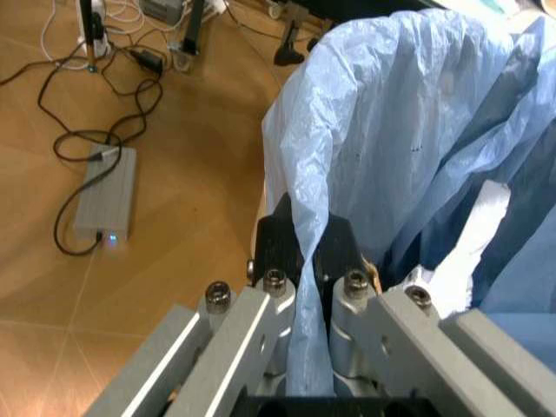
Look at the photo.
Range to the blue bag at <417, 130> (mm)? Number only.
152
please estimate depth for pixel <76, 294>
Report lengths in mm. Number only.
743
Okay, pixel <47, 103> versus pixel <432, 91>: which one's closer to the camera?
pixel <432, 91>
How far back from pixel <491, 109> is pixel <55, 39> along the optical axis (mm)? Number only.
974
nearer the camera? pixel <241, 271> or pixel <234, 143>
pixel <241, 271>
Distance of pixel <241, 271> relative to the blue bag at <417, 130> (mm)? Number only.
824
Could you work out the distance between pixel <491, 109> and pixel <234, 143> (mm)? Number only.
1101
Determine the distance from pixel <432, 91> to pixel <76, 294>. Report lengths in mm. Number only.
887
